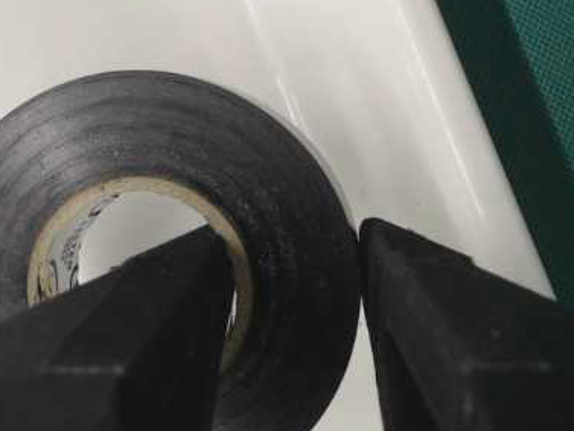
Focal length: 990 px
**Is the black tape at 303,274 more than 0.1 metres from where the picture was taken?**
Yes

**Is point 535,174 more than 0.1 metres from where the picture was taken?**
Yes

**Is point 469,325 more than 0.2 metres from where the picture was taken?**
No

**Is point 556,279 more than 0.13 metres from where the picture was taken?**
Yes

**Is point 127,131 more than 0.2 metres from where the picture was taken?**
No

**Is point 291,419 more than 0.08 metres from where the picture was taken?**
Yes

